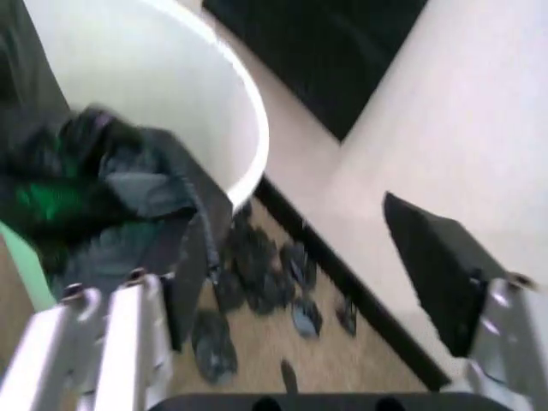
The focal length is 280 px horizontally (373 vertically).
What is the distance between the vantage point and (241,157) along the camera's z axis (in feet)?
1.037

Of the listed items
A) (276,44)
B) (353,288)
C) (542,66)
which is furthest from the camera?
(353,288)

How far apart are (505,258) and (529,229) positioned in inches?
1.78

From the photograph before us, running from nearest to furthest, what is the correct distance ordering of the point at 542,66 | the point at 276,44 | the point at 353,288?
1. the point at 542,66
2. the point at 276,44
3. the point at 353,288

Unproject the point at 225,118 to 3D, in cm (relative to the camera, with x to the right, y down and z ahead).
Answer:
(-5.5, -8.4, 35.0)

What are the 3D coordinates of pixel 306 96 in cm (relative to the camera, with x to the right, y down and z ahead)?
(6.0, -13.6, 45.2)

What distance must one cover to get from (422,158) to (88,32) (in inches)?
18.24

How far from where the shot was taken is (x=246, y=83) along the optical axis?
32.9 centimetres

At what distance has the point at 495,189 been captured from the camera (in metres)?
0.397

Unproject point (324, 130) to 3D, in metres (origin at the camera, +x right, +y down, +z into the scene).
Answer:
(0.097, -0.103, 0.497)

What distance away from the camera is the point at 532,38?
33.0 cm

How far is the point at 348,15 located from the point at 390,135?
0.497 ft

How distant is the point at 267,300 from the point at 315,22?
358 millimetres

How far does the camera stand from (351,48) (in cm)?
39.8

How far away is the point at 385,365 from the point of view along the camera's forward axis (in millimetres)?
555

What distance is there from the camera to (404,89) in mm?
412

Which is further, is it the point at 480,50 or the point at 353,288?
the point at 353,288

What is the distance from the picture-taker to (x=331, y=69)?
421mm

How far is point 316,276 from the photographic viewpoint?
595mm

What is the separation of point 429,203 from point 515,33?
194 mm

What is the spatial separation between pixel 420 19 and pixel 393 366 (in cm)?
47.3
